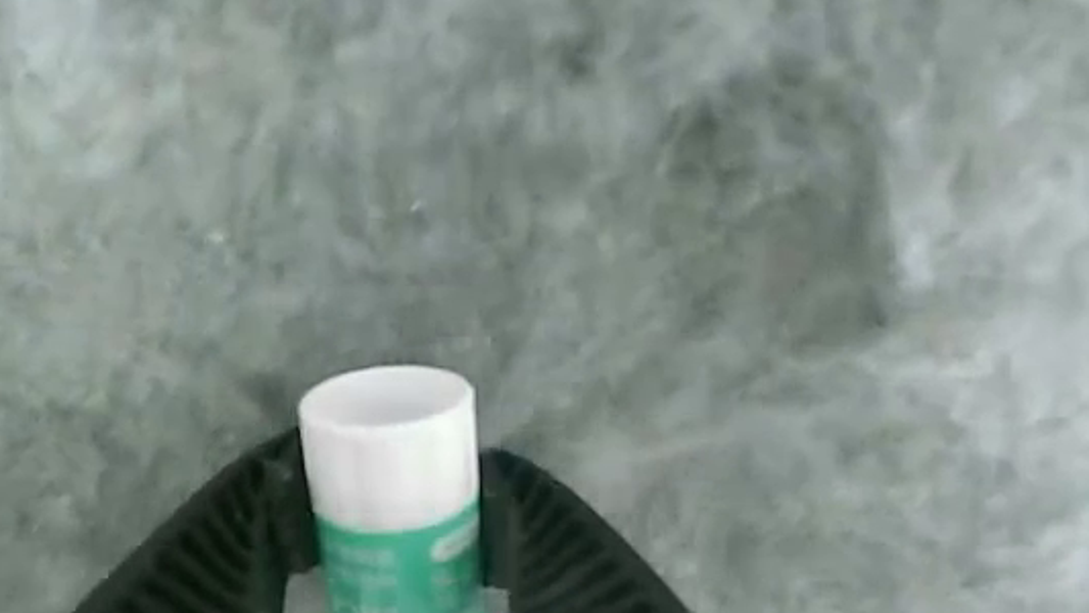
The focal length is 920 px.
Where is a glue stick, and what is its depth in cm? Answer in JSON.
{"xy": [387, 434], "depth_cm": 10.4}
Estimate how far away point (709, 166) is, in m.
0.11
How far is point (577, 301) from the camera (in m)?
0.12
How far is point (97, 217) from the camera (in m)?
0.11
